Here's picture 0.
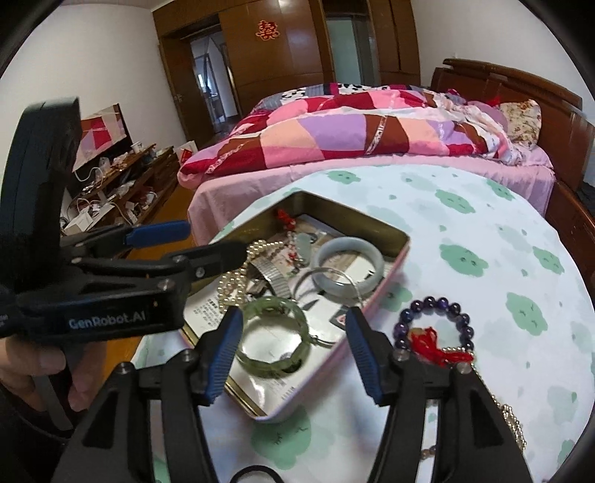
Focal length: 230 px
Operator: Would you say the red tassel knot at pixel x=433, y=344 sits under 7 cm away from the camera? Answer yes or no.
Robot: no
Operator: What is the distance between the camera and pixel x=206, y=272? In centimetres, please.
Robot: approx. 11.1 cm
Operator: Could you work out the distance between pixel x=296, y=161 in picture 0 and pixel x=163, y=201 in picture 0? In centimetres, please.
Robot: approx. 160.9 cm
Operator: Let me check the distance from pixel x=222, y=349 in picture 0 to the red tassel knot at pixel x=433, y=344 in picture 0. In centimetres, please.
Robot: approx. 16.5 cm
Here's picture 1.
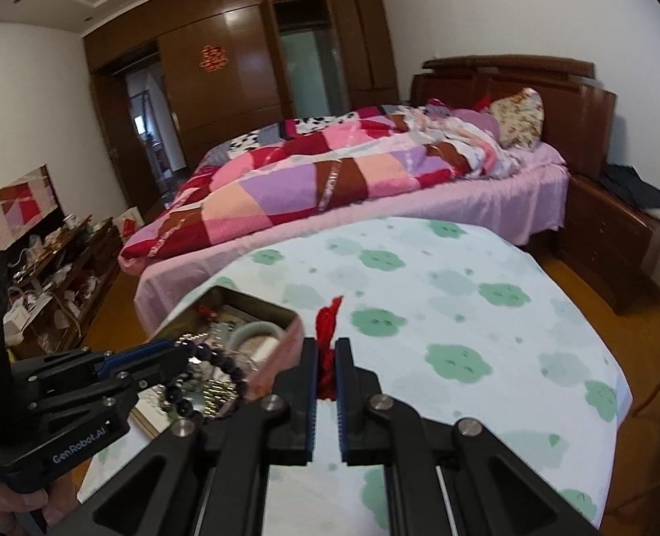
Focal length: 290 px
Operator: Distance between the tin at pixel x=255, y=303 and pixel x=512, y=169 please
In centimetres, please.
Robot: approx. 120.3 cm
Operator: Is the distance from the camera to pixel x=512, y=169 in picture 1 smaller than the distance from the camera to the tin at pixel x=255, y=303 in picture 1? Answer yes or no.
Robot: no
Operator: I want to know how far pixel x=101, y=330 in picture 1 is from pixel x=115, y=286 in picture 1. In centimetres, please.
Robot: approx. 52.0 cm
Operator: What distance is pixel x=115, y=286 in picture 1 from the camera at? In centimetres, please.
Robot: approx. 172.0 cm
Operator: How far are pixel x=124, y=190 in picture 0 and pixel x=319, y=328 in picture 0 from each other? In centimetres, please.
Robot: approx. 182.5 cm
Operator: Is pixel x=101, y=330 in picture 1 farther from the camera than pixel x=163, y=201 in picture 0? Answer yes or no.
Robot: no
